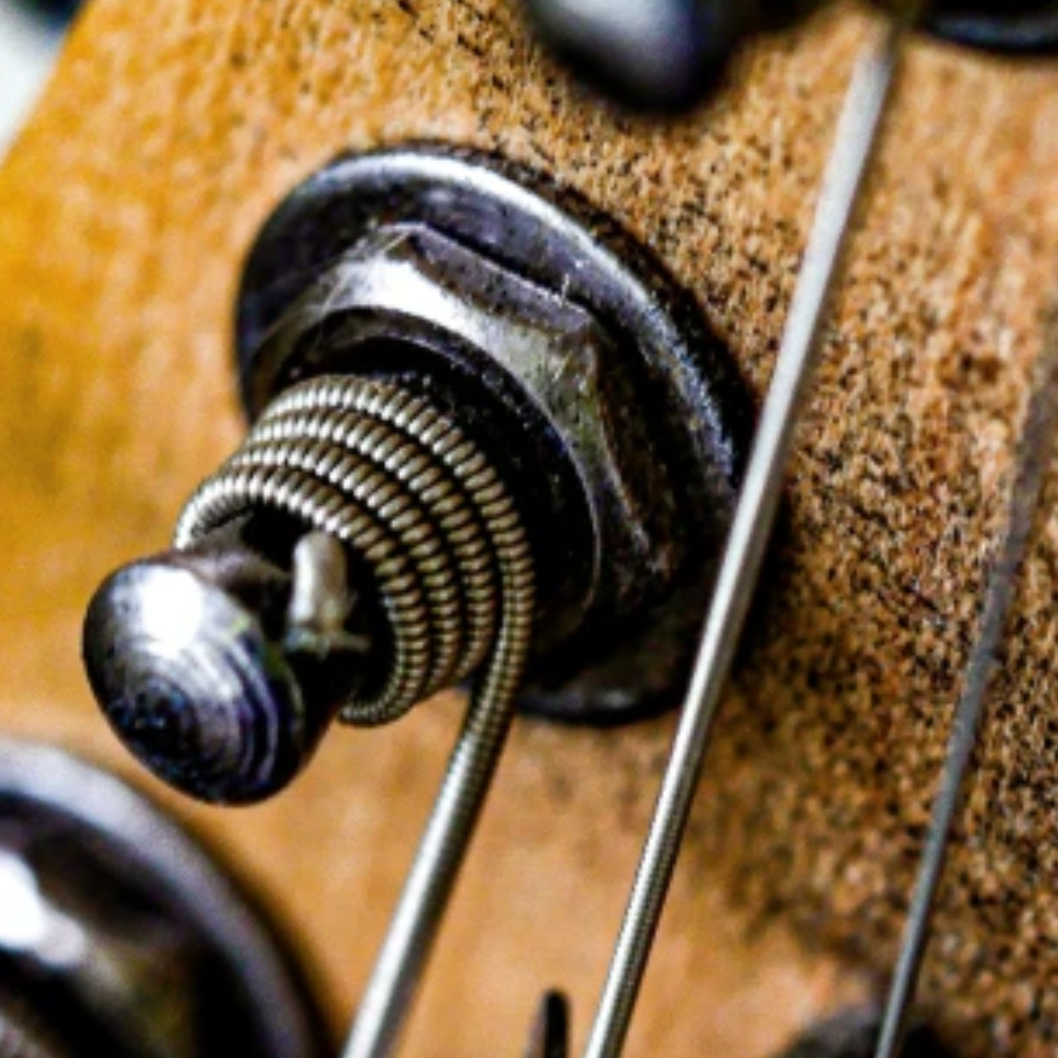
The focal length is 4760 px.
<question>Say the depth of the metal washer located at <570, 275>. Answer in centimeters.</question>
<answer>Around 11.1 cm.</answer>
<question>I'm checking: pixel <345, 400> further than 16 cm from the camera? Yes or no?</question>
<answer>No.</answer>
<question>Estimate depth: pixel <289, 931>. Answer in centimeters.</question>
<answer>Around 13.2 cm.</answer>
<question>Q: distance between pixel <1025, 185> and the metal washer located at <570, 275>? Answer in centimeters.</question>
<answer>Around 1.2 cm.</answer>
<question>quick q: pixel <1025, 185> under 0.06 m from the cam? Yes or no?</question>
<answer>No.</answer>
